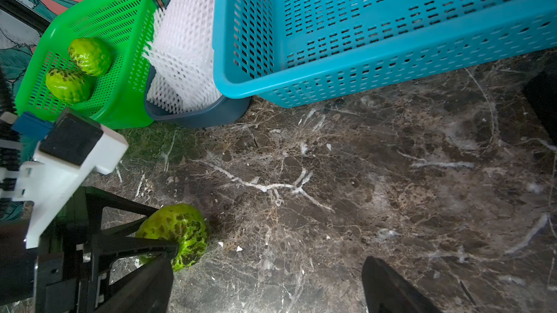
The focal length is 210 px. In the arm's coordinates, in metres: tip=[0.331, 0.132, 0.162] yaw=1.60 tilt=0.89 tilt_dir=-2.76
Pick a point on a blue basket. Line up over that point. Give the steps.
Blue basket: at (322, 31)
Where the gripper would land: (319, 251)
Offset right in the image ≈ 0.031 m
Offset up in the image ≈ 0.264 m
Image right, in the arm's axes = (cos(yaw), sin(yaw)) = (cos(1.60), sin(1.60)) = (-0.029, 1.000)
Image up, in the arm's axes = (-sin(yaw), cos(yaw)) = (-1.000, -0.029)
Move = offset right × image right + offset up × image up = 0.031 × (-0.029, 1.000) + 0.264 × (-1.000, -0.029) = (-0.265, 0.023) m
Goal = tip + move = (0.331, 0.132) + (-0.265, 0.023) = (0.066, 0.155) m
Distance to move = √((-0.265)² + 0.023²) = 0.266 m
Lined up before the move (within 0.02 m)? 0.266 ≥ 0.02, so no
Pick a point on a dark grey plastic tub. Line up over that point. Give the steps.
Dark grey plastic tub: at (224, 112)
Where the gripper would land: (319, 251)
Offset right in the image ≈ -0.102 m
Offset up in the image ≈ 0.158 m
Image right, in the arm's axes = (cos(yaw), sin(yaw)) = (cos(1.60), sin(1.60)) = (-0.029, 1.000)
Image up, in the arm's axes = (-sin(yaw), cos(yaw)) = (-1.000, -0.029)
Move = offset right × image right + offset up × image up = -0.102 × (-0.029, 1.000) + 0.158 × (-1.000, -0.029) = (-0.155, -0.107) m
Goal = tip + move = (0.331, 0.132) + (-0.155, -0.107) = (0.176, 0.025) m
Distance to move = √((-0.155)² + (-0.107)²) = 0.188 m
Lined up before the move (within 0.02 m)? 0.188 ≥ 0.02, so no
